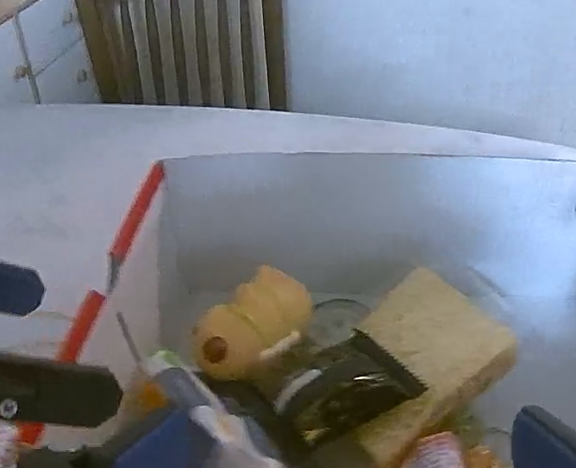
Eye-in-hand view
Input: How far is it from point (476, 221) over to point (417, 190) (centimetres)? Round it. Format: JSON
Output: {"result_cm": 4}
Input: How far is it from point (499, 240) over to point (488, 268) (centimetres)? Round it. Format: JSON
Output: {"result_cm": 2}
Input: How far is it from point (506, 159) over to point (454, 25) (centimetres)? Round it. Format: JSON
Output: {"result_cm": 92}
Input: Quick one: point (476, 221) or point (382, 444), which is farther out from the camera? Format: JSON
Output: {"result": "point (476, 221)"}
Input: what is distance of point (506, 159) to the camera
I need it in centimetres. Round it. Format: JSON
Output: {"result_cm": 34}
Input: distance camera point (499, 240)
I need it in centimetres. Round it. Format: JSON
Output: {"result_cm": 37}
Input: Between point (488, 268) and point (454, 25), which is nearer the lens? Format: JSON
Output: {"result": "point (488, 268)"}
